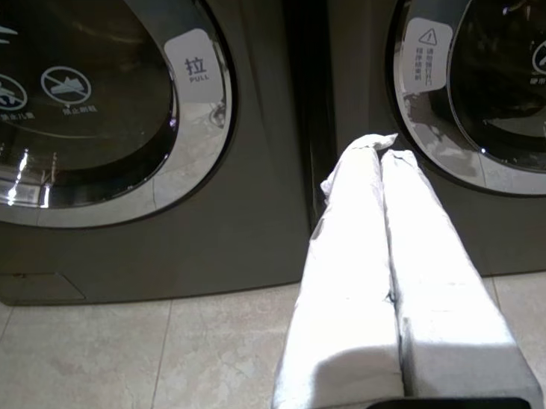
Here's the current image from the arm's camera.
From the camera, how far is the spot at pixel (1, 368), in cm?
It's 103.3cm away.
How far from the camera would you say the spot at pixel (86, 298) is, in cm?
The spot at pixel (86, 298) sits about 103.3cm away.
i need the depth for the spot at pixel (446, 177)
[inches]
Somewhere near 28.0in.
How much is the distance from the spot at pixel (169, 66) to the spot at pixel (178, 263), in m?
Estimated: 0.451m.
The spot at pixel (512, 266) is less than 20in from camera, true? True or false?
False.
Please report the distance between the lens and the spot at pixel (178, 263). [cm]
93.0cm from the camera.
